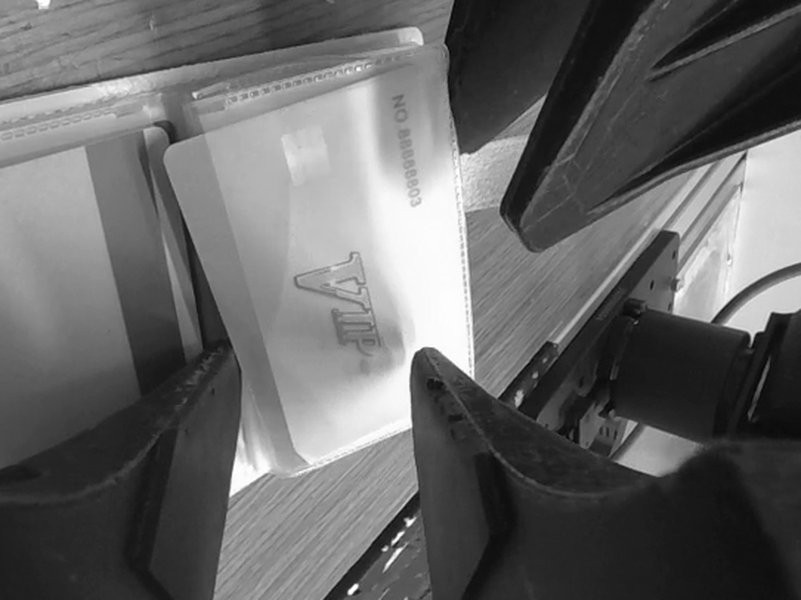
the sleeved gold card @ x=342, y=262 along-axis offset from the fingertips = 0.009 m.
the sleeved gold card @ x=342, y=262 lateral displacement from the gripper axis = Right 0.005 m.
